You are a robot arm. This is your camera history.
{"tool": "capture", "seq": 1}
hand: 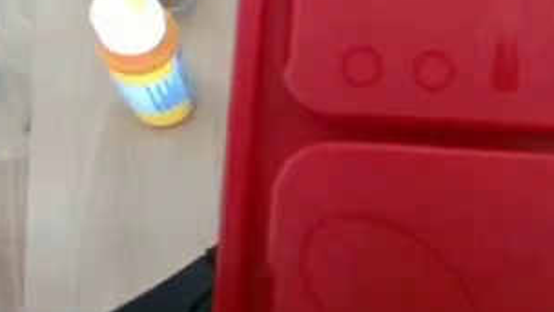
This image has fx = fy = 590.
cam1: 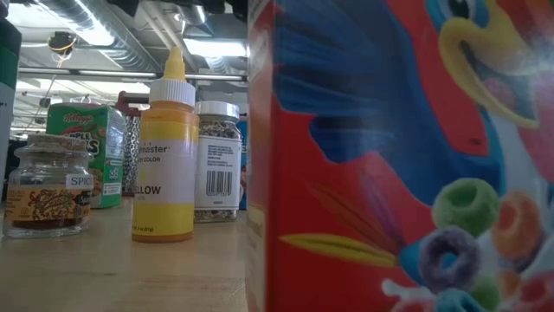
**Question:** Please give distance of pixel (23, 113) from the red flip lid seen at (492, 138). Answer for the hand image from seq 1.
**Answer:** ~32.9 cm.

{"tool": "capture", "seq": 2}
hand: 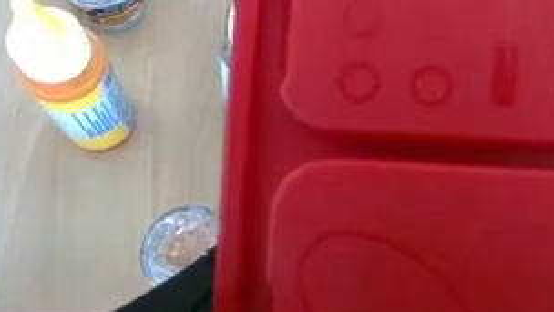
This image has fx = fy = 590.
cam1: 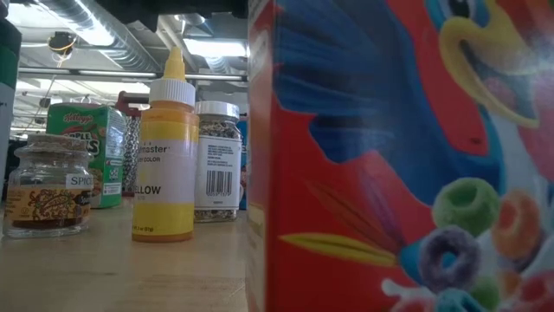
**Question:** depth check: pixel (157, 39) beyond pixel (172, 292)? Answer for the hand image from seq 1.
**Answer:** Yes.

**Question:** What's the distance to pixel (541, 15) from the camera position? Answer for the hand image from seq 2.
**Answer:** ~4.7 cm.

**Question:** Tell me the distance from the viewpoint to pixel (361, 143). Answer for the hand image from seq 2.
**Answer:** ~5.2 cm.

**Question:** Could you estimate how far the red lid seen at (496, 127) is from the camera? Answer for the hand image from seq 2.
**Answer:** ~4.8 cm.

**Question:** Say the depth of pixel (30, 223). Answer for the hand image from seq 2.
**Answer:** ~32.0 cm.

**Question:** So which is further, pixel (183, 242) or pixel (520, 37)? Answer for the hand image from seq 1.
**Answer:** Pixel (183, 242).

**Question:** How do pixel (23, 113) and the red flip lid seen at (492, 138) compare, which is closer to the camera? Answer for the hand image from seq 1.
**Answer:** The red flip lid seen at (492, 138).

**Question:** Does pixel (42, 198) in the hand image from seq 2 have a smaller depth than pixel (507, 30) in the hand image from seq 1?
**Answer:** No.

